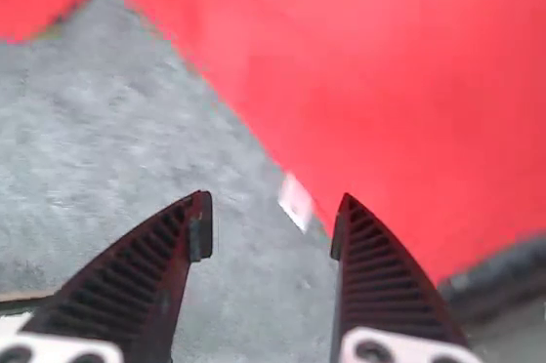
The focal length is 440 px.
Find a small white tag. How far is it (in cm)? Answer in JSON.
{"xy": [296, 200], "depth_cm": 20.0}
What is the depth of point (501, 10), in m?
0.158
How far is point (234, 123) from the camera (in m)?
0.184
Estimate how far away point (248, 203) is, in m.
0.203
